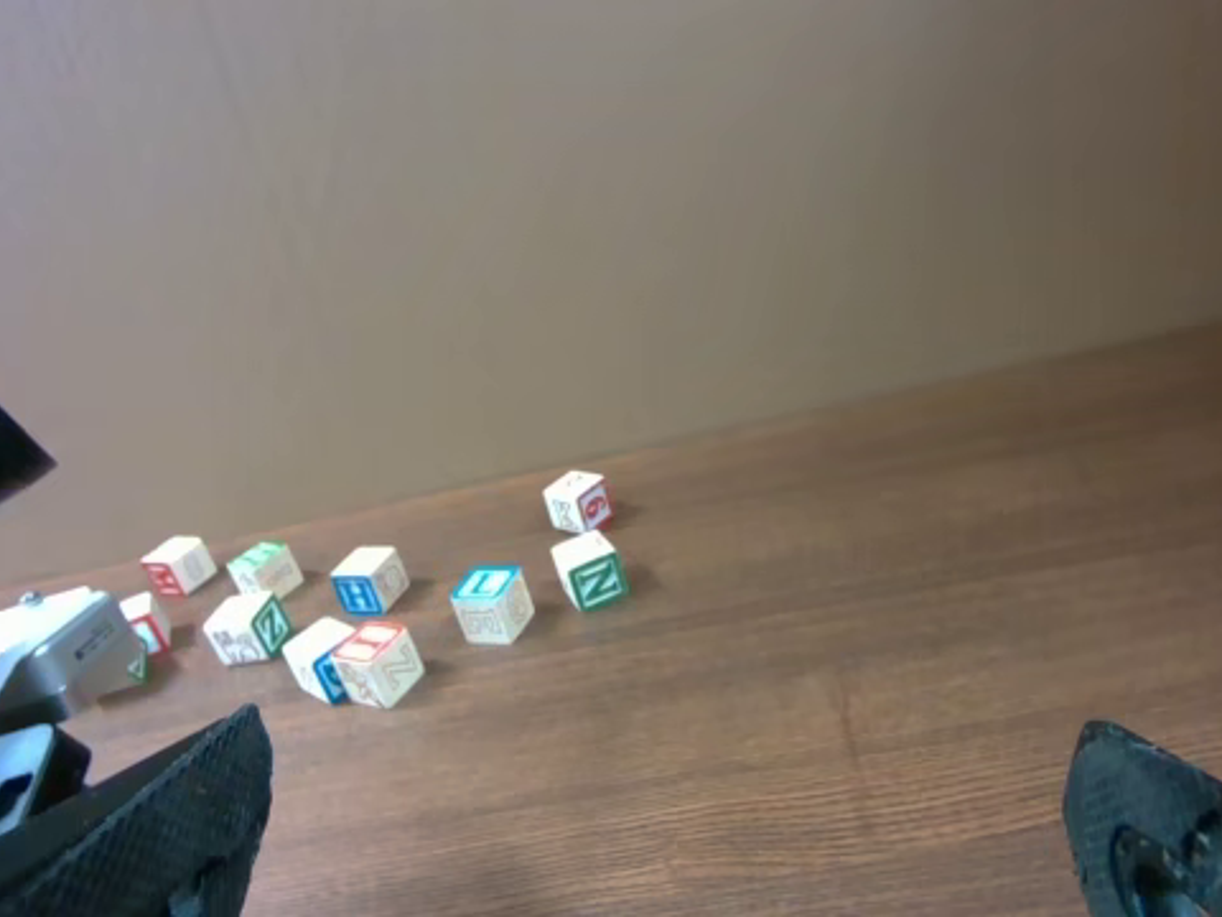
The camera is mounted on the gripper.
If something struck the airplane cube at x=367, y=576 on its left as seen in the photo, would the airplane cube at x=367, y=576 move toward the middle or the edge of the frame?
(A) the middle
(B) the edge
A

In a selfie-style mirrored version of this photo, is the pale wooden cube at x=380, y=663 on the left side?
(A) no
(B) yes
A

